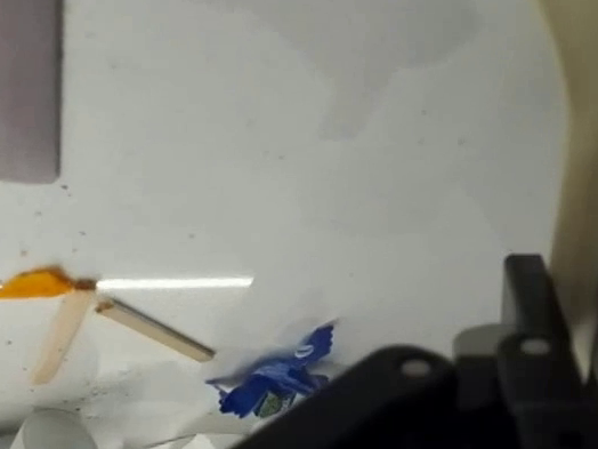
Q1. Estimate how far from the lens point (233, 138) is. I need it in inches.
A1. 7.5 in.

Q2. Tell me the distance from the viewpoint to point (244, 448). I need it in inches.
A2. Its depth is about 4.2 in.

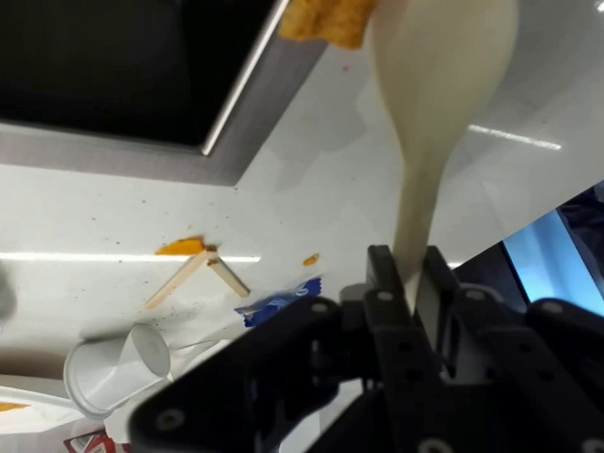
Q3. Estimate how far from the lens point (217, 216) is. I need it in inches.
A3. 7.8 in.

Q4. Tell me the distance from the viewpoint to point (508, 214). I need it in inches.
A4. Its depth is about 10.4 in.

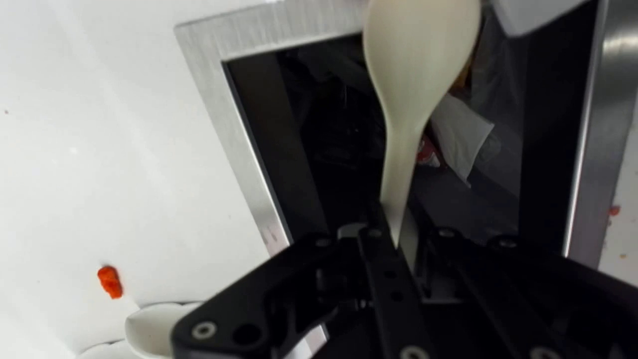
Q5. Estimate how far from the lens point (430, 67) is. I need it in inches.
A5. 5.2 in.

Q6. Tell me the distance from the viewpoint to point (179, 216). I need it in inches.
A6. Its depth is about 8.8 in.

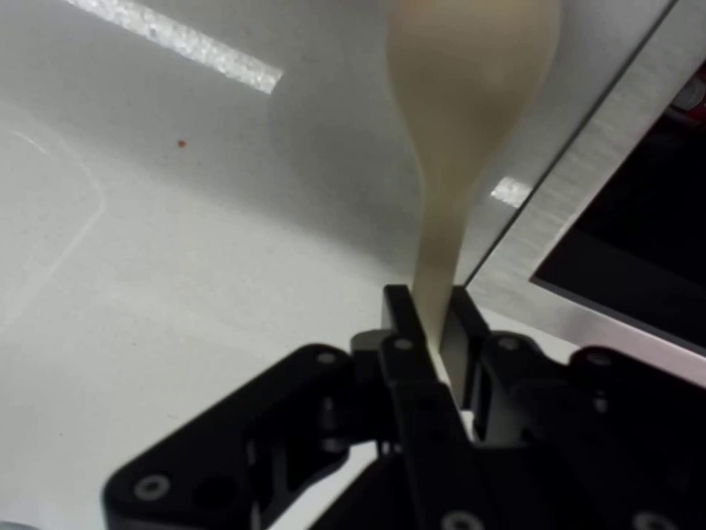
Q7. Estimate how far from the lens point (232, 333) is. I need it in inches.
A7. 8.0 in.

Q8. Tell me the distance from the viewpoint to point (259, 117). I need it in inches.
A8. Its depth is about 6.4 in.

